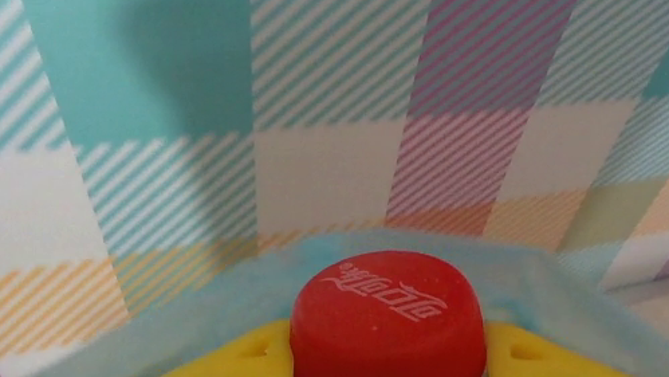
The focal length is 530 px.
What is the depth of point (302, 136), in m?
0.295
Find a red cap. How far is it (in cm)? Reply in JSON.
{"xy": [386, 337], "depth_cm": 7.0}
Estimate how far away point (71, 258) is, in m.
0.305
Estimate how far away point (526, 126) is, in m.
0.349
